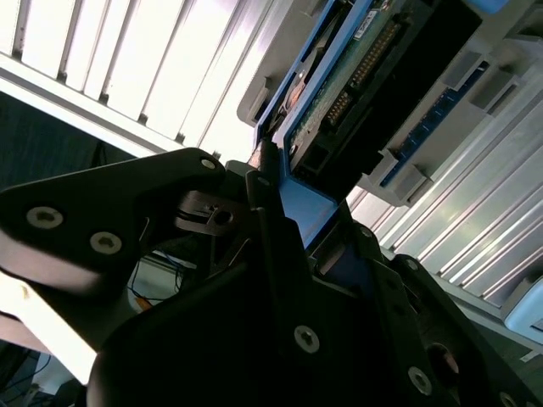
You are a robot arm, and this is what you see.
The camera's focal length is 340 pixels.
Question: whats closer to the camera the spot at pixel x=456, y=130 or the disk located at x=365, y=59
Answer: the disk located at x=365, y=59

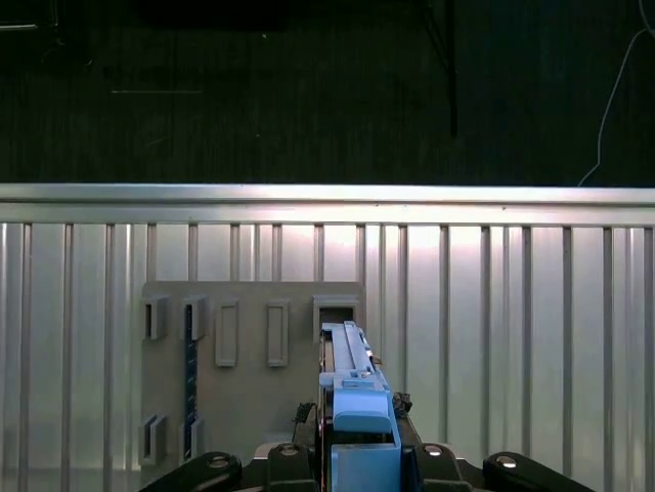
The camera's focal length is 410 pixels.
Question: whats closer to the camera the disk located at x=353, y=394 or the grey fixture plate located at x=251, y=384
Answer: the disk

